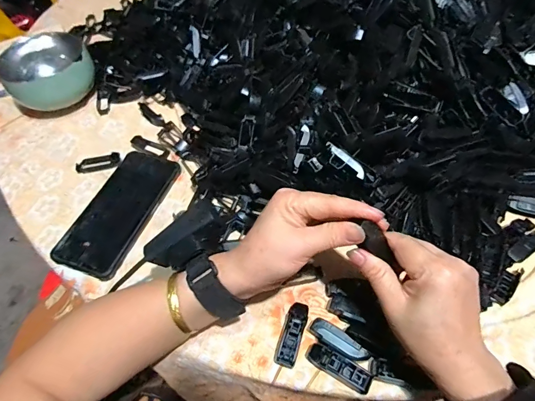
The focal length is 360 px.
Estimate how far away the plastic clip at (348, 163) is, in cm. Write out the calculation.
Edges: (328, 148), (364, 172)
Real size across the view ~ 4.6 cm
Size in the image = sqrt((364 - 328)**2 + (172 - 148)**2) = 43 px
Depth = focal length * real size / size in the image = 360 * 4.6 / 43 = 38.5 cm
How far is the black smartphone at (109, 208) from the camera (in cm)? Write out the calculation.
Edges: (155, 154), (77, 271)
Real size across the view ~ 16.5 cm
Size in the image = sqrt((155 - 77)**2 + (271 - 154)**2) = 141 px
Depth = focal length * real size / size in the image = 360 * 16.5 / 141 = 42.1 cm
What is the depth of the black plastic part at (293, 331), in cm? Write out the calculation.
Edges: (302, 303), (282, 366)
Real size across the view ~ 6.1 cm
Size in the image = sqrt((302 - 282)**2 + (366 - 303)**2) = 66 px
Depth = focal length * real size / size in the image = 360 * 6.1 / 66 = 33.3 cm
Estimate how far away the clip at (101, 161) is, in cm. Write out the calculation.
Edges: (75, 169), (121, 158)
Real size across the view ~ 6.1 cm
Size in the image = sqrt((121 - 75)**2 + (169 - 158)**2) = 47 px
Depth = focal length * real size / size in the image = 360 * 6.1 / 47 = 46.7 cm
